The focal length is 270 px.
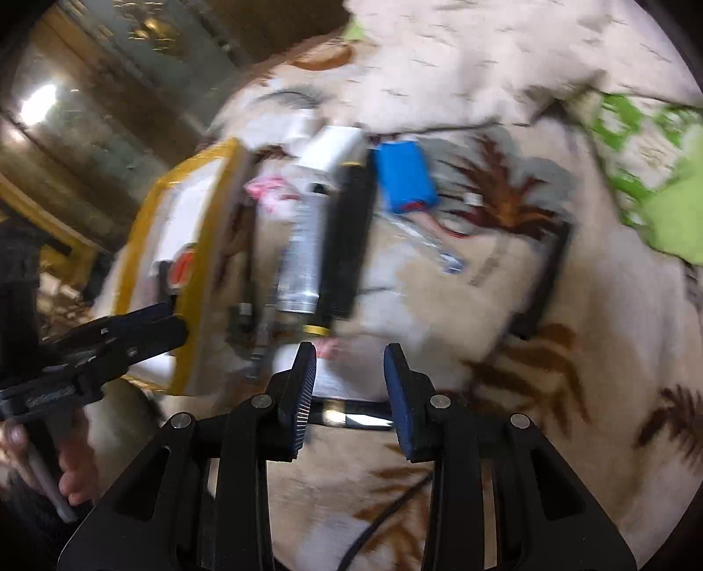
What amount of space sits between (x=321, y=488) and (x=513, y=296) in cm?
16.6

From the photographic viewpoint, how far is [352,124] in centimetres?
22.8

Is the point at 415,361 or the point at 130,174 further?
the point at 130,174

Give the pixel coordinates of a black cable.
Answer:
(378, 520)

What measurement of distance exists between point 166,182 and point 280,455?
1.413ft

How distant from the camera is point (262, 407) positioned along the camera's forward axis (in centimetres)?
7.4

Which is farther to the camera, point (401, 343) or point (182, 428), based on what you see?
point (401, 343)

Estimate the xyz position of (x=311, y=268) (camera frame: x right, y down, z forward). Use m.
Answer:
(-0.027, -0.014, 0.194)

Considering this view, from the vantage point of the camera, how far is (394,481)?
0.123 metres

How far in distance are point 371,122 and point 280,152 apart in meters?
0.125

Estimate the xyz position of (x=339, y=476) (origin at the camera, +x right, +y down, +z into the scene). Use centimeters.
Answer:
(-0.6, 11.5, 13.7)

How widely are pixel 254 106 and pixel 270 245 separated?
0.351 m

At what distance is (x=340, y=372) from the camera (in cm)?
16.3

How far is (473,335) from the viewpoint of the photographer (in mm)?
139

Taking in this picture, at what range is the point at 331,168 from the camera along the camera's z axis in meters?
0.211

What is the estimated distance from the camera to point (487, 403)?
0.120m

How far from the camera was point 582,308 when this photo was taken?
10.4 centimetres

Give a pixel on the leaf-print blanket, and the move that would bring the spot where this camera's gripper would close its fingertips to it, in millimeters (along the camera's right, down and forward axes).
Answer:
(571, 352), offset (115, -3, -27)

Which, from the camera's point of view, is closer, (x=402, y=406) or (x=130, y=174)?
(x=402, y=406)
